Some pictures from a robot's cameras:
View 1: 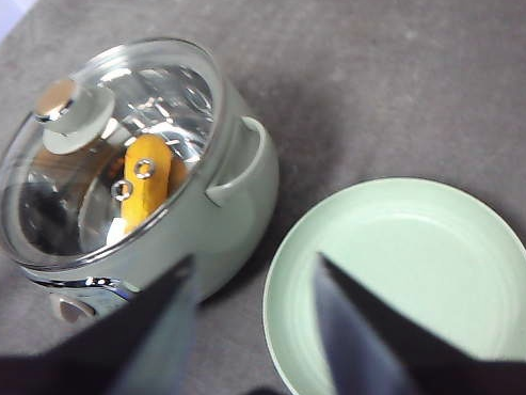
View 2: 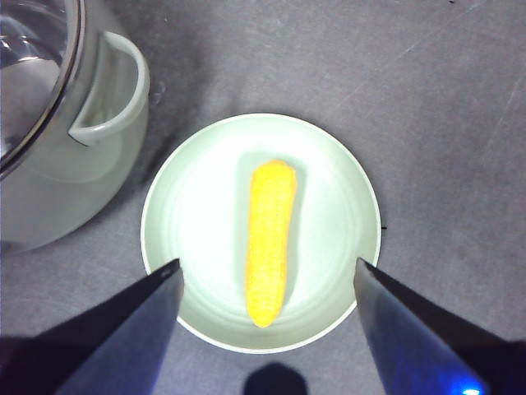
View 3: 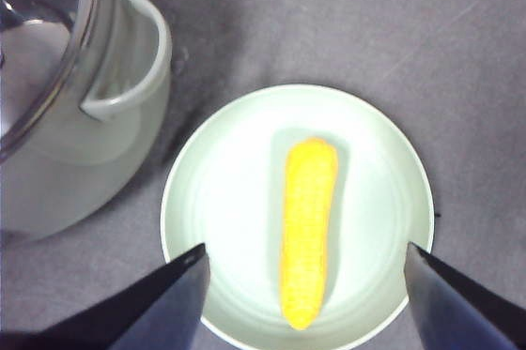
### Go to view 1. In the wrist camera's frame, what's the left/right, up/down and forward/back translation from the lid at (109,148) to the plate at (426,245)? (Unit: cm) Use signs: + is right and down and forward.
(28.5, 8.4, -10.0)

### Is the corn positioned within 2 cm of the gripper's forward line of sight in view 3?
No

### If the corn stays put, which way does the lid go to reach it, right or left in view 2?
right

